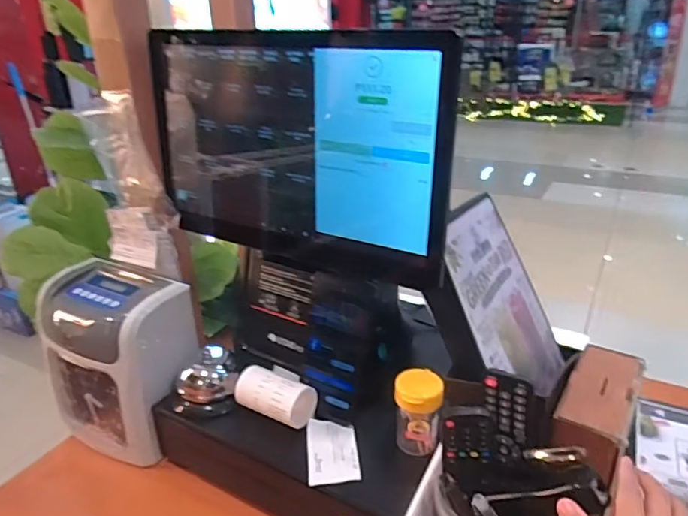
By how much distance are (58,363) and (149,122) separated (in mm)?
338

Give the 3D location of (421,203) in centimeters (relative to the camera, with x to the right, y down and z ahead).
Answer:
(7.1, -5.0, 48.8)

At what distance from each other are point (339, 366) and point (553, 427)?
225 mm

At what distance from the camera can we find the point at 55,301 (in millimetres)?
666

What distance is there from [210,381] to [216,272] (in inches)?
10.75

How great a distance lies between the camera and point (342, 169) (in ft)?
1.740

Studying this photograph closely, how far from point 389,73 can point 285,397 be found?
1.132 ft

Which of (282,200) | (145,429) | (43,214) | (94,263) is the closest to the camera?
(282,200)

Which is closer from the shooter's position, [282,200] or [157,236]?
[282,200]

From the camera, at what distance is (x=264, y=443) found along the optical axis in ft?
1.961

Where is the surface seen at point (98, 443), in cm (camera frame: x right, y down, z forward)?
(-31.9, 24.1, 69.2)

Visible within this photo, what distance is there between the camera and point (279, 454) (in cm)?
58.4

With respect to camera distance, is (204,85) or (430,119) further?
(204,85)

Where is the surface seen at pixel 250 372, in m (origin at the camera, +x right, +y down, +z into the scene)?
(-0.105, 0.129, 0.598)

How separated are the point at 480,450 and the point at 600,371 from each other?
19.7 centimetres

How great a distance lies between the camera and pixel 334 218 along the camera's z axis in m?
0.551

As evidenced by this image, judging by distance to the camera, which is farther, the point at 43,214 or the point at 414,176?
the point at 43,214

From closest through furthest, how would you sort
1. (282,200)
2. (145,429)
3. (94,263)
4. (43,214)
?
(282,200) < (145,429) < (94,263) < (43,214)

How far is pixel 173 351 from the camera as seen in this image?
658mm

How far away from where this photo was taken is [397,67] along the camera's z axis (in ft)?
1.519

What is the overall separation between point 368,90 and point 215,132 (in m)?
0.209

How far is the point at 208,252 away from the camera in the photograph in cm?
87.6

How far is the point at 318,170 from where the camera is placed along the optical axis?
1.773 ft
